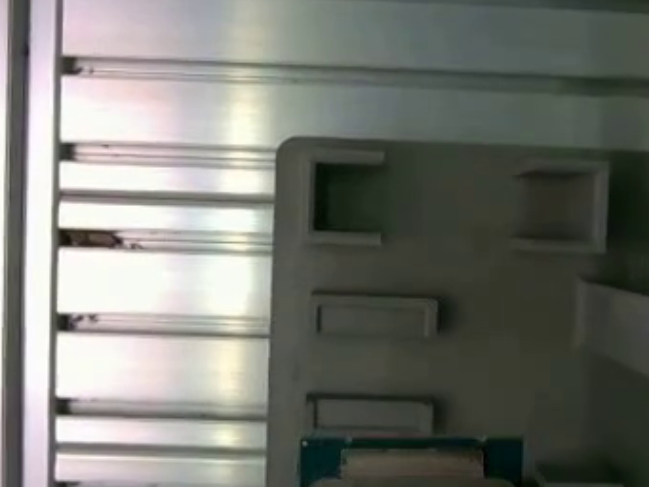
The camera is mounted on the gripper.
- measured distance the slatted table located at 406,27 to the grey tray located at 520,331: 15.0 cm
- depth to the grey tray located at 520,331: 34.3 cm
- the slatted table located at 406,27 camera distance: 34.6 cm
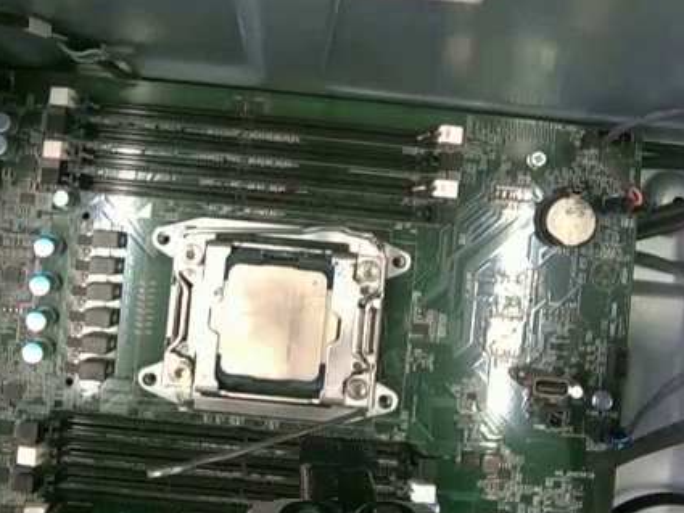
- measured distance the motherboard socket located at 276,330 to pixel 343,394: 3.7 cm
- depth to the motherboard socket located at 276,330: 25.0 cm
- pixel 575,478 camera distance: 27.0 cm
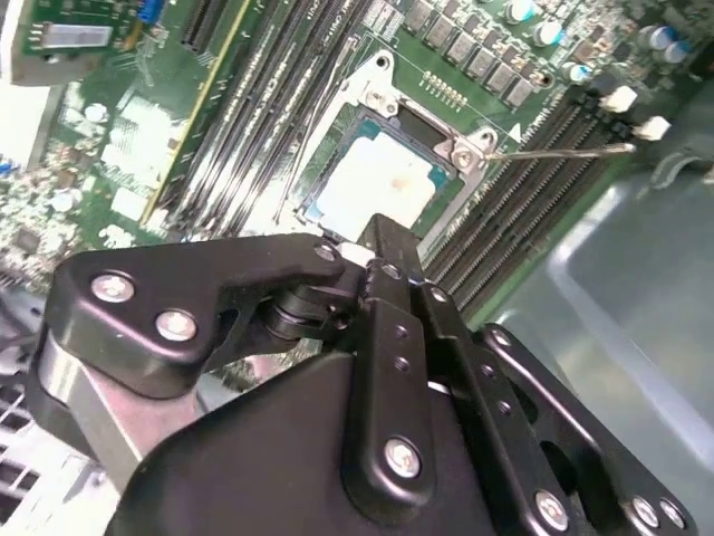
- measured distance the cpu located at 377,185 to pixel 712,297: 13.1 cm
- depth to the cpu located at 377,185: 20.0 cm
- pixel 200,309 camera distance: 7.4 cm
